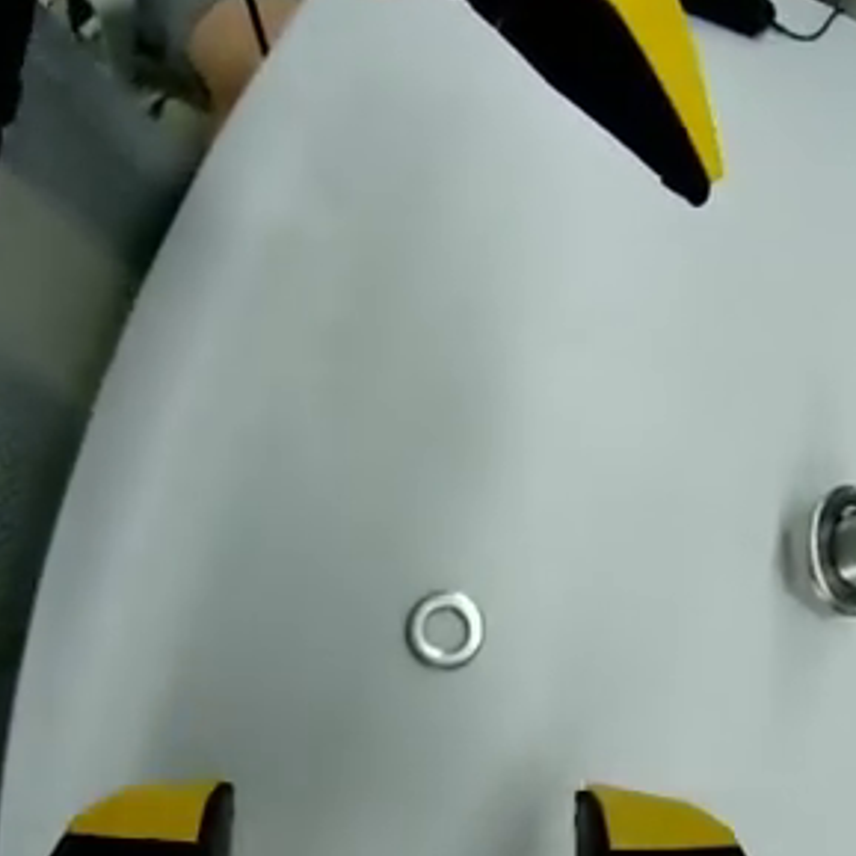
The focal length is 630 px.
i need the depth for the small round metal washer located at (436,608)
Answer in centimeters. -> Depth: 15.8 cm.
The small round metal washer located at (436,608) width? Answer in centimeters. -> About 1.9 cm.
